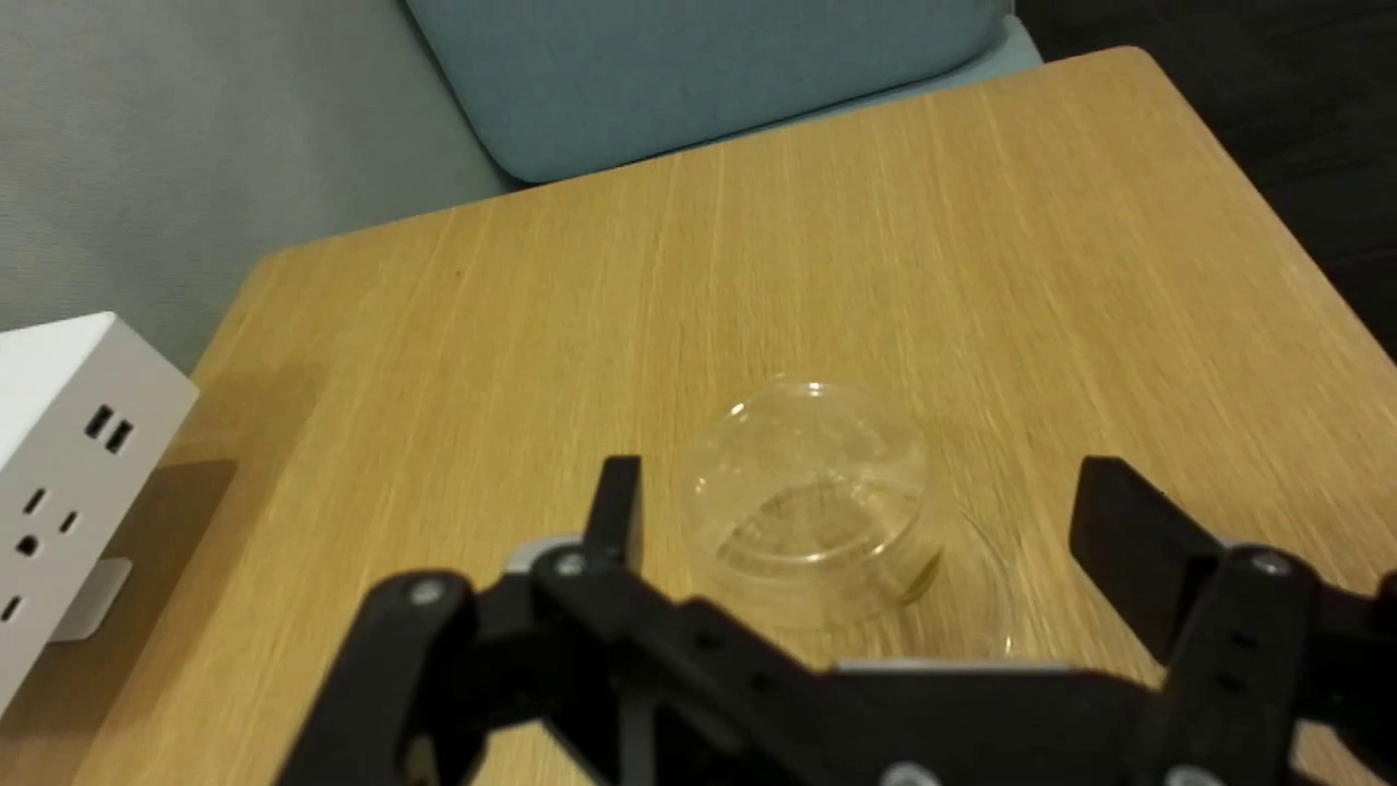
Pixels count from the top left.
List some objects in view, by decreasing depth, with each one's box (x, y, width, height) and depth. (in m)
1. blue-gray chair: [0, 0, 1040, 368]; 0.528 m
2. white power strip: [0, 313, 198, 400]; 0.282 m
3. clear plastic container: [677, 380, 330, 277]; 0.262 m

